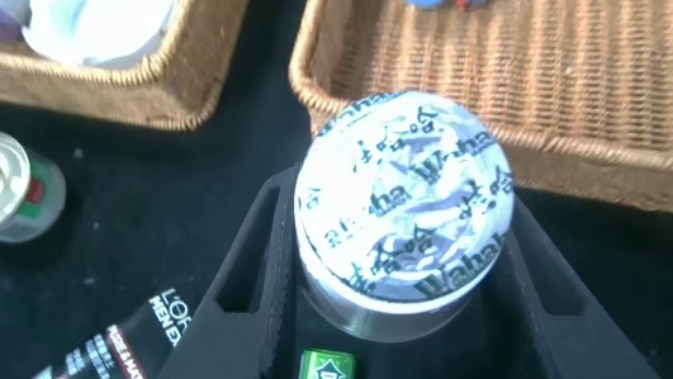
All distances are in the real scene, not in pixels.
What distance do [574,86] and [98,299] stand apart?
34.2 cm

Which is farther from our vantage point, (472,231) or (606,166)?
(606,166)

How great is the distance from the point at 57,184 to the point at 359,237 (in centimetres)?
27.8

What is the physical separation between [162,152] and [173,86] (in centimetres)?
5.8

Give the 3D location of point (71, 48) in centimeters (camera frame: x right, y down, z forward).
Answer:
(-17.3, -9.2, 27.8)

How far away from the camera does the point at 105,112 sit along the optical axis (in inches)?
11.45

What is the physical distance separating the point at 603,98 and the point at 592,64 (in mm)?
26

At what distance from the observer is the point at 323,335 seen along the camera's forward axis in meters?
0.247

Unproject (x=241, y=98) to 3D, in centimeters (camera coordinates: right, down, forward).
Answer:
(-6.7, -6.4, 29.6)

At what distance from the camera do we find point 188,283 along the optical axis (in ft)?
0.868

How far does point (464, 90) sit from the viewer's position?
0.275 metres

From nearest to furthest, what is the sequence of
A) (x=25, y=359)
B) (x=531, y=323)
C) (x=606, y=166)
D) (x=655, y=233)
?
(x=531, y=323)
(x=606, y=166)
(x=655, y=233)
(x=25, y=359)

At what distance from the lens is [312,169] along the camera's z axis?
9.1cm

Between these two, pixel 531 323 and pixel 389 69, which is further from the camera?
pixel 389 69

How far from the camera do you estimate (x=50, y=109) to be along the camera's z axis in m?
0.311

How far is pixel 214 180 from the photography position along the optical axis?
28.2cm

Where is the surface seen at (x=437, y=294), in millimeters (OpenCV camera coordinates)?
(20, 21, 81)

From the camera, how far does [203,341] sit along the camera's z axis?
0.076 m

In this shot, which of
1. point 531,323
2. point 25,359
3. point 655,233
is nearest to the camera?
point 531,323

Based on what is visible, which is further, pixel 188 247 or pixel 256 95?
pixel 256 95

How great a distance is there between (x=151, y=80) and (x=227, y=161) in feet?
0.231

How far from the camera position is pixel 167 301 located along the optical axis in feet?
0.831

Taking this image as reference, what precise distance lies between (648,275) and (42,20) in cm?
41.8
